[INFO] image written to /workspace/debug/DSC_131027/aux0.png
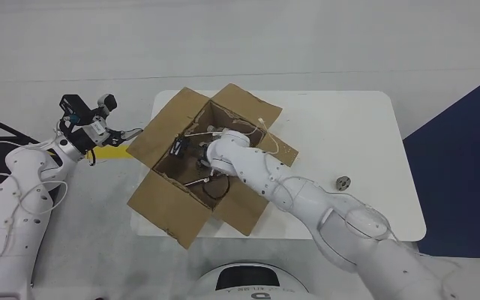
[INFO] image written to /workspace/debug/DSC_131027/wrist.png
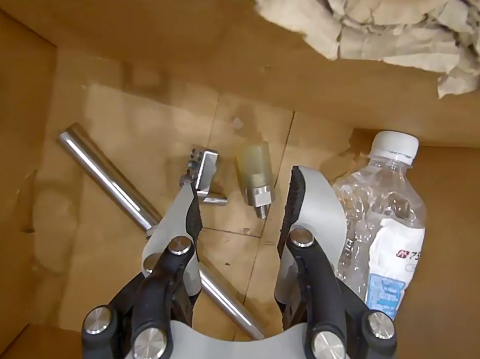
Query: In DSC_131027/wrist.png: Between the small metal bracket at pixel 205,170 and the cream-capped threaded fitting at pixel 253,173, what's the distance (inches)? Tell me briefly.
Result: Around 1.3 inches, point to point.
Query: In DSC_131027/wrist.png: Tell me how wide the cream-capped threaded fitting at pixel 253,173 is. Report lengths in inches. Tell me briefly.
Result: 1.0 inches or so.
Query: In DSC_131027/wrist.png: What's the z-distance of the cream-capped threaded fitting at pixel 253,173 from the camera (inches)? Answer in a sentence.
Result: I'd say 6.9 inches.
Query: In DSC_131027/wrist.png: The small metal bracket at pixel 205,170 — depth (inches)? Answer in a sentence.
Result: I'd estimate 6.6 inches.
